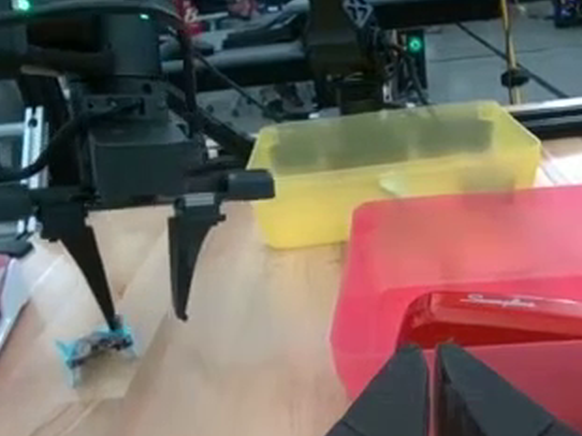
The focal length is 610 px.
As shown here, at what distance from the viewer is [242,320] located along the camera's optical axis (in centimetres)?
44.3

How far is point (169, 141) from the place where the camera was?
0.355 m

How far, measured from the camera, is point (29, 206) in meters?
0.377

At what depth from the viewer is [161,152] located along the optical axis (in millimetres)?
352

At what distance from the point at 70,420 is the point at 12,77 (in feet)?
0.640

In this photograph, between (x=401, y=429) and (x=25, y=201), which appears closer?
(x=401, y=429)

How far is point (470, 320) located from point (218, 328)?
203 millimetres

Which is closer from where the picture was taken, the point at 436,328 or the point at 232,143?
the point at 436,328

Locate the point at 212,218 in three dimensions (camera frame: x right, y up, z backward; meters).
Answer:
(-0.051, -0.001, -0.416)

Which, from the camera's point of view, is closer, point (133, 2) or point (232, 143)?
point (133, 2)

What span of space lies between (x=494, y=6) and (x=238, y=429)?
3.268 feet

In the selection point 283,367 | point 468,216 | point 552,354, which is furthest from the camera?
point 468,216

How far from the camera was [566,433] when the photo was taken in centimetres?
6.6

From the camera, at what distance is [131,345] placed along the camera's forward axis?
16.96 inches

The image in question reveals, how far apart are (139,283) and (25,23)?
24.9 centimetres

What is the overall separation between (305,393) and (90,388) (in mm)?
142

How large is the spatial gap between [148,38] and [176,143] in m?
0.083

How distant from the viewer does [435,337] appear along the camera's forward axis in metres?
0.302

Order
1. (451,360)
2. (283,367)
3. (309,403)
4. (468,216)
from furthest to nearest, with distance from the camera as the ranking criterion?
1. (468,216)
2. (283,367)
3. (309,403)
4. (451,360)

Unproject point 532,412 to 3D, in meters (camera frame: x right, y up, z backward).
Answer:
(0.030, -0.025, -0.072)

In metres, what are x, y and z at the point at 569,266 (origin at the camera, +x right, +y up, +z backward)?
(0.203, -0.035, -0.417)

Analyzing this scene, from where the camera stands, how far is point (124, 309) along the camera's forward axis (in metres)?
0.488

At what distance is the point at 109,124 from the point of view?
0.376 metres
